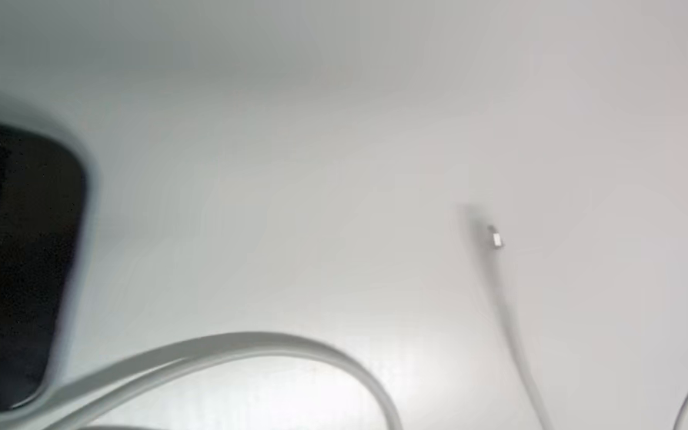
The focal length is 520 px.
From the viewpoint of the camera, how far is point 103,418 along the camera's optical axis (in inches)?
6.70

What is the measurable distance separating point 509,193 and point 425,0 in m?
0.080

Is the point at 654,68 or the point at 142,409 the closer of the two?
the point at 142,409

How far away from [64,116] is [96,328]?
0.055m

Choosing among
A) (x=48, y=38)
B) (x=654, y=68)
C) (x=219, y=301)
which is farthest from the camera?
(x=654, y=68)

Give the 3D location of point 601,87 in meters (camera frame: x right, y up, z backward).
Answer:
(0.123, 0.058, -0.233)

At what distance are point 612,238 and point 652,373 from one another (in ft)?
0.321

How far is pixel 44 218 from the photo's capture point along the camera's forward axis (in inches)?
6.10

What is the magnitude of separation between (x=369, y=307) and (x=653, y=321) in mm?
190

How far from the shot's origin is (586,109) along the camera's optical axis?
23.1 cm

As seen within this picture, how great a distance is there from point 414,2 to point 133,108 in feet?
0.320

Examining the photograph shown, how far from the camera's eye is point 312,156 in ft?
0.610

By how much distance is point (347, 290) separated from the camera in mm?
195

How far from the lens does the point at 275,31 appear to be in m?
0.178

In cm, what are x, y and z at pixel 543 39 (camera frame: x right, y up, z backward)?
(8.7, 7.1, -21.7)

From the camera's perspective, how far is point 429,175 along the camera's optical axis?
203mm

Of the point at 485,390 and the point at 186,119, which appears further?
the point at 485,390

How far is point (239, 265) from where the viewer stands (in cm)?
18.1

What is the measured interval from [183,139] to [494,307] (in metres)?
0.137

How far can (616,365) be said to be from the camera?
0.861 feet

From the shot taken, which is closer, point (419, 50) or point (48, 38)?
point (48, 38)

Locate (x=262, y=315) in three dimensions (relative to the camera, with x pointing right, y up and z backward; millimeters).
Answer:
(-25, -33, -185)

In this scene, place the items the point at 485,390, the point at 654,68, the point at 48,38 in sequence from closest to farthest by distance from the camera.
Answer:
the point at 48,38 → the point at 485,390 → the point at 654,68
